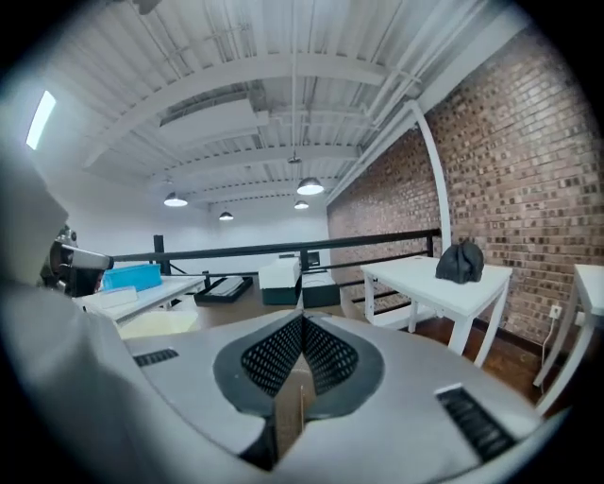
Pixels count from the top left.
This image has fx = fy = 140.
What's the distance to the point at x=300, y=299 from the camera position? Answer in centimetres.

58.7 cm

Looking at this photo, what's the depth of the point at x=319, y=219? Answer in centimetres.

528.9 cm

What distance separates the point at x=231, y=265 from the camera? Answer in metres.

4.313 m

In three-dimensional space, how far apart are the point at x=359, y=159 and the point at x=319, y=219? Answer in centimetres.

274.5 cm

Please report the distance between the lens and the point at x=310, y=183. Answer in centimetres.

259.5 cm

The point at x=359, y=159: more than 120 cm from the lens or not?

yes

